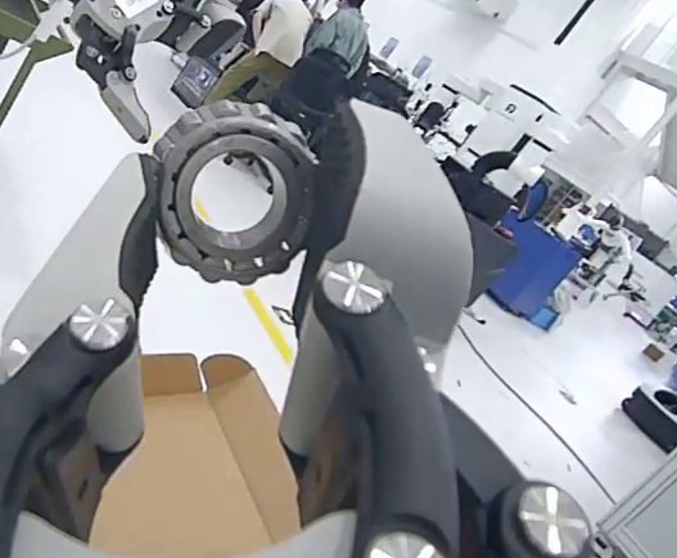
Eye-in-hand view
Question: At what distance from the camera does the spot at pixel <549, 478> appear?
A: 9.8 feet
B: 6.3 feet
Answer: A

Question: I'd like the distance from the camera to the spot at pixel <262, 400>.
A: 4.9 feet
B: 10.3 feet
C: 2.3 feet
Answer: C

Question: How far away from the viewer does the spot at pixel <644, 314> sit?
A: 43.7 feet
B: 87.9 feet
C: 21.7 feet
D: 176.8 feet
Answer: C

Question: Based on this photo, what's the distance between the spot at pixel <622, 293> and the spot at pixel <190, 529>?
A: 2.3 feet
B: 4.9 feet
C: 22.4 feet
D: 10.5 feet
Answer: C

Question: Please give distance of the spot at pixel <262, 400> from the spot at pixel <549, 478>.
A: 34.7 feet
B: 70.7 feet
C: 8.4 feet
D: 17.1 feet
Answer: C

